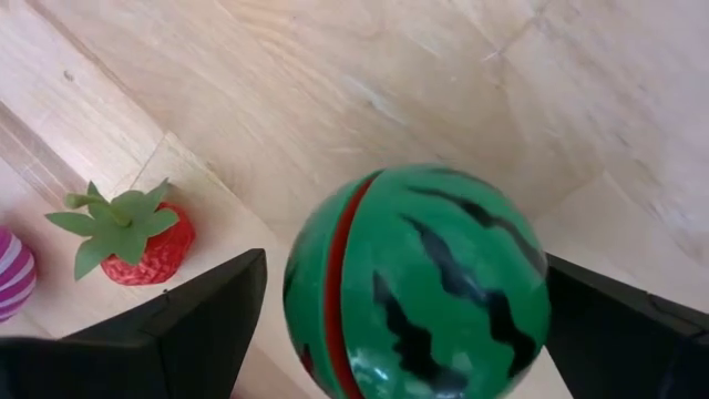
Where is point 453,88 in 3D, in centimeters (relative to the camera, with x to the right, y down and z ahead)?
(2.8, -3.3, 10.3)

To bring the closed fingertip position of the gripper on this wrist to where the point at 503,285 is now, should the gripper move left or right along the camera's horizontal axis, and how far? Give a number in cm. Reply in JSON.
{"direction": "right", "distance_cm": 1.8}

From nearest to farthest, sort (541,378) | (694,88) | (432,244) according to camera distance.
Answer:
(432,244)
(694,88)
(541,378)

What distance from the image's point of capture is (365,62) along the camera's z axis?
0.350 ft

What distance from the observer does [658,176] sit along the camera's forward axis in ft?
0.320

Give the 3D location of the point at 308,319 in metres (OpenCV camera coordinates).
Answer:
(-0.010, 0.025, 0.075)

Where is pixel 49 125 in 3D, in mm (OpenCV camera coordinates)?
(-123, -31, 143)

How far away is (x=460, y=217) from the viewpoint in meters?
0.071

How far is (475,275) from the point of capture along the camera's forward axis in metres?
0.067

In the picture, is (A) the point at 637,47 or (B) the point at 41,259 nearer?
(A) the point at 637,47

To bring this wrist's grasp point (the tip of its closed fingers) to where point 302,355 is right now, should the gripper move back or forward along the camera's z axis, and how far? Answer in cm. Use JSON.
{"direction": "back", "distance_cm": 3.0}

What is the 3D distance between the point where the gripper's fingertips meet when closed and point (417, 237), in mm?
42

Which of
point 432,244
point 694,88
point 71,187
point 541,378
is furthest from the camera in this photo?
point 71,187

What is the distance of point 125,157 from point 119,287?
0.063 metres

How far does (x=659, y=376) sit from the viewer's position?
0.061 meters

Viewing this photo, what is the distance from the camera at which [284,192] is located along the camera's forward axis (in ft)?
0.415

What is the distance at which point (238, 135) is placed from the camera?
0.124 meters

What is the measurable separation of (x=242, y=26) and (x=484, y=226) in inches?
3.75

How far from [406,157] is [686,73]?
0.073 m

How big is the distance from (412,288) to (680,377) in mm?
45

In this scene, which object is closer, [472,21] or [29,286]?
[472,21]

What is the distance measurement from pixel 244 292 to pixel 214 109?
2.66 inches

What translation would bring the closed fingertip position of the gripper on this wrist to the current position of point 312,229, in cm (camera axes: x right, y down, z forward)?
(-2.0, -1.2, -2.7)

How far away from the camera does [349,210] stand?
0.253 ft

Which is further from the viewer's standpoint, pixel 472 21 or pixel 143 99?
pixel 143 99

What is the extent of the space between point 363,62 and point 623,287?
0.087 metres

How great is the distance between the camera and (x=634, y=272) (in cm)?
10.7
